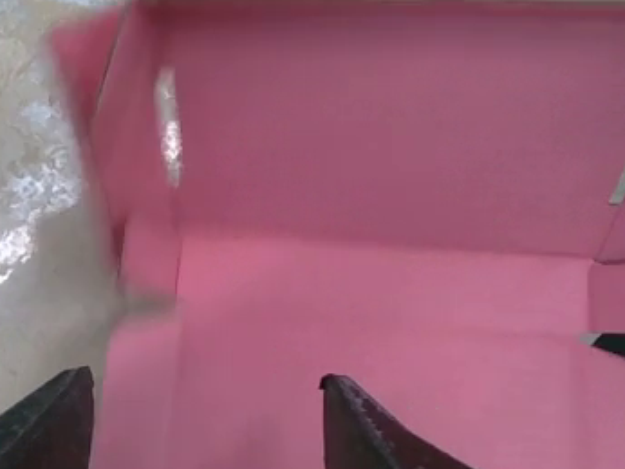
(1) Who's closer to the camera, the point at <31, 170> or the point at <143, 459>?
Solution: point at <143, 459>
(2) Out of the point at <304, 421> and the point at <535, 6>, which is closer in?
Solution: point at <535, 6>
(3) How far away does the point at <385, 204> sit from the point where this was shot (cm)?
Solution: 20.1
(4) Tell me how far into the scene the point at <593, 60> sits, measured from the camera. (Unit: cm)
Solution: 17.0
